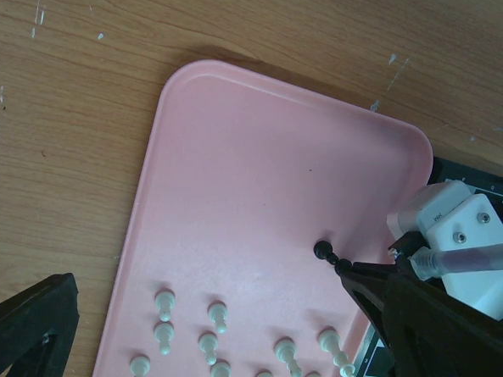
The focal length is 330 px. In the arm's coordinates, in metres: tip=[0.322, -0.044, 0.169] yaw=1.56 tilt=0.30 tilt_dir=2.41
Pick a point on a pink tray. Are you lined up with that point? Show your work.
Pink tray: pixel (262, 165)
Spot straight below the gripper: (188, 178)
Gap right in the image ~ 0.056 m
Gap up in the image ~ 0.008 m
Image right, in the arm's axes = (cos(yaw), sin(yaw)) = (cos(1.56), sin(1.56)) = (0.011, 1.000)
Image up, in the arm's axes = (-sin(yaw), cos(yaw)) = (-1.000, 0.011)
Move = gap right * image right + gap up * image up = 0.056 * (0.011, 1.000) + 0.008 * (-1.000, 0.011) = (-0.007, 0.056) m
Goal = tip + move = (0.322, -0.044) + (-0.007, 0.056) = (0.315, 0.012) m
Distance to move = sqrt((-0.007)**2 + 0.056**2) = 0.056 m
Lined up (within 0.02 m)? 0.056 >= 0.02, so no
